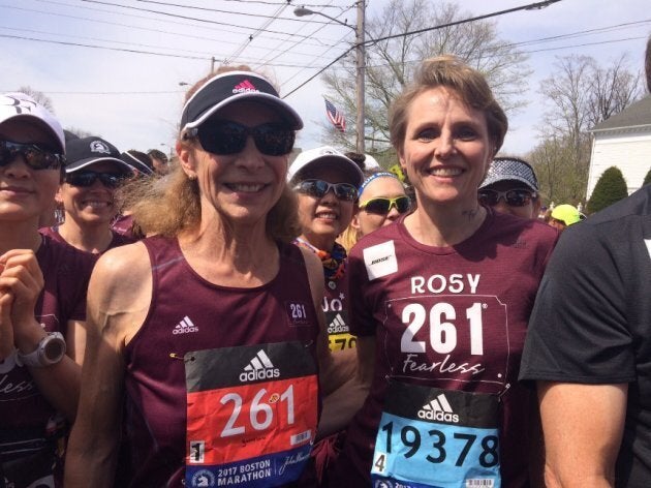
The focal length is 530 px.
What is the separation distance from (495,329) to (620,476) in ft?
2.23

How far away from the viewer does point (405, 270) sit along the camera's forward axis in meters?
2.24

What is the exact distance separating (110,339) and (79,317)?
0.39 meters

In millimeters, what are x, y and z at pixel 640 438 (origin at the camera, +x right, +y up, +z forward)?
(837, -518, 1416)

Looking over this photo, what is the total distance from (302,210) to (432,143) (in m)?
1.20

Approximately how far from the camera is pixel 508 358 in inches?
79.8

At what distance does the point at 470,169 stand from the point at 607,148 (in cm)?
4079

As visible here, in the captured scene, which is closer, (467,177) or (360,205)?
(467,177)

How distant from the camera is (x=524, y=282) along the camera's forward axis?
2088 millimetres

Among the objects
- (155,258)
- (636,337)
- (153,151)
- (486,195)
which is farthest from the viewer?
(153,151)

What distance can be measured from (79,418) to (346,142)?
26147mm

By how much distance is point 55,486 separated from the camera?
2.02 m

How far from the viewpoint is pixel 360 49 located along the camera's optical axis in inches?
625

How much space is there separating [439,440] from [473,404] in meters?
0.20

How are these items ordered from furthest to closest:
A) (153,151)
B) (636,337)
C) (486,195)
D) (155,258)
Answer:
(153,151) → (486,195) → (155,258) → (636,337)

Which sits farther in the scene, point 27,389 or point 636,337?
point 27,389

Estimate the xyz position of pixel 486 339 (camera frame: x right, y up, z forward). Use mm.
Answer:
(616, -366, 2041)

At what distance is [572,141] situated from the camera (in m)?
40.0

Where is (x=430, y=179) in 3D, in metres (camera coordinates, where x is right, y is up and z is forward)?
(0.44, 0.27, 2.22)

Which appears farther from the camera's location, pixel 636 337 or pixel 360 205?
pixel 360 205

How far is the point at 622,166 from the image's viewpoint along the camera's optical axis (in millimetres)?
36562

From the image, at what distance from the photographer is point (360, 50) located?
15.9 meters

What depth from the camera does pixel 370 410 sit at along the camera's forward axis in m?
2.33
